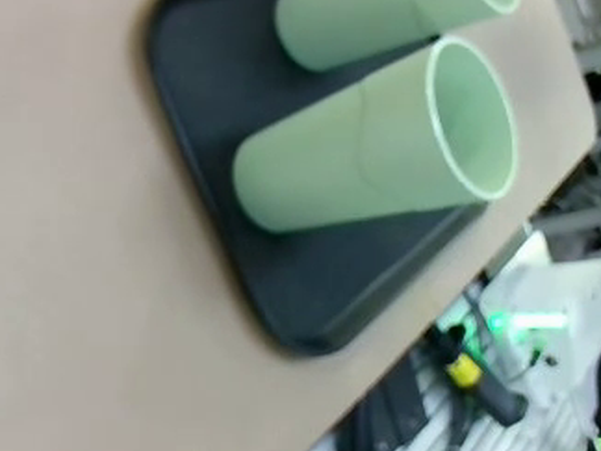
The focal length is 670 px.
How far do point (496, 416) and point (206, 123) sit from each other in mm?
584

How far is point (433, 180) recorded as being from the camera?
32.5cm

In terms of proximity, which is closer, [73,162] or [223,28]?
[73,162]

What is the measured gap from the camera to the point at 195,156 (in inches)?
16.03

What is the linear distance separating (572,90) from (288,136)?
2.140 feet

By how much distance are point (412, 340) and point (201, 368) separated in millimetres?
202

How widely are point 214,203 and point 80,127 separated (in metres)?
0.091

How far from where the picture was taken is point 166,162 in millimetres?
392

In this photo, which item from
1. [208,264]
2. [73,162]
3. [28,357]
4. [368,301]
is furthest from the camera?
[368,301]

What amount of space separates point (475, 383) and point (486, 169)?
0.485 meters

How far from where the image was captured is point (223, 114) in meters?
0.428

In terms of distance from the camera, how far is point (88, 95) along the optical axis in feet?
1.184

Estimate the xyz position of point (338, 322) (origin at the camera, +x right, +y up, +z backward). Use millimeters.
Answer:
(26, -67, -467)

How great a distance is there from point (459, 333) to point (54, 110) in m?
0.568

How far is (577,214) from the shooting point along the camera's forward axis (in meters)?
2.447

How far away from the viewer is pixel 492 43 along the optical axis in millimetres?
732

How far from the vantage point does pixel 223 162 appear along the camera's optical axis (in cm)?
42.1

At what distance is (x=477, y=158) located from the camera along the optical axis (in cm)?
37.0

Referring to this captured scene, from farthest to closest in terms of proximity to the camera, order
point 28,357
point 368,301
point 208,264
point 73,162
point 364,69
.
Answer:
point 364,69, point 368,301, point 208,264, point 73,162, point 28,357

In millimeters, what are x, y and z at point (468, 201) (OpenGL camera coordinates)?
(84, 12, -331)

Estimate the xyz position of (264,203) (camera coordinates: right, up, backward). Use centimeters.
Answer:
(-2.2, 1.3, -41.0)

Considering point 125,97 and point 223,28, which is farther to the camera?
point 223,28

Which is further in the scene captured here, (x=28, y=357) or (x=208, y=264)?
(x=208, y=264)
